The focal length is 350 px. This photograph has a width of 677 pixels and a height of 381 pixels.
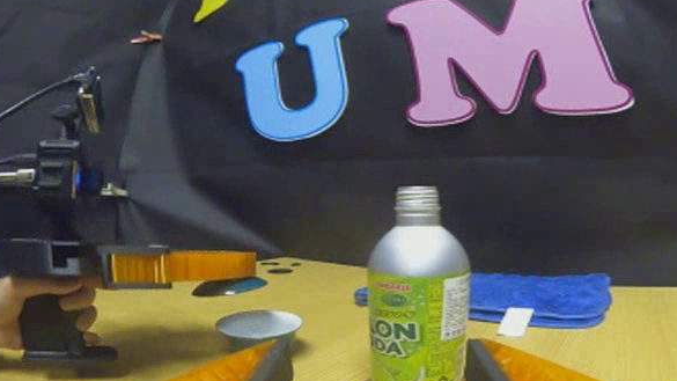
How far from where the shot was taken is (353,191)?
0.65 meters

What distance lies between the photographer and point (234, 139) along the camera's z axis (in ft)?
2.54

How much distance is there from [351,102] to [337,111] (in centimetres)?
3.6

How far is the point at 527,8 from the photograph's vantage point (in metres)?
0.42

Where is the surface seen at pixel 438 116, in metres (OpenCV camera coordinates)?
(0.159, -0.141, 0.548)

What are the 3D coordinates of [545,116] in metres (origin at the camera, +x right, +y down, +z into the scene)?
(0.306, -0.138, 0.450)

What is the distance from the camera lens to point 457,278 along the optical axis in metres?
0.19

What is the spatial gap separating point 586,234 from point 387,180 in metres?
0.36

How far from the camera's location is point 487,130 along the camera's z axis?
1.671 feet

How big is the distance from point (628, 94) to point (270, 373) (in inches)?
22.53

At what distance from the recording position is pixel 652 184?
35.3 centimetres

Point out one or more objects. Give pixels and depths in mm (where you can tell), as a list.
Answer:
- uncovered teacup (258, 327): 303 mm
- lid (229, 286)

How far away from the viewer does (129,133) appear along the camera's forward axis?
72.9 centimetres

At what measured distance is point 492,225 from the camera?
0.52m

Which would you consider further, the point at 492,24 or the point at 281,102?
the point at 281,102

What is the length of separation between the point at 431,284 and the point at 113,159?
33.06 inches

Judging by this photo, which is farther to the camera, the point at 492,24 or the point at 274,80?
the point at 274,80
